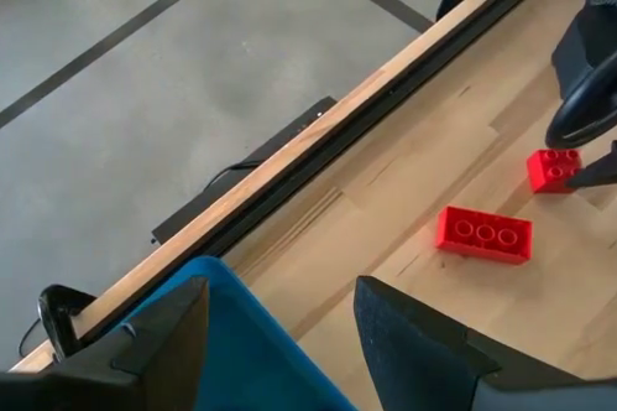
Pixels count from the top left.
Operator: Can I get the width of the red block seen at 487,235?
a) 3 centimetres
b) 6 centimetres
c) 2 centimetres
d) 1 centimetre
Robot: a)
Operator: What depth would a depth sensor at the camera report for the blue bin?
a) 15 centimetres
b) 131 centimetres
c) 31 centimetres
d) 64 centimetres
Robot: c)
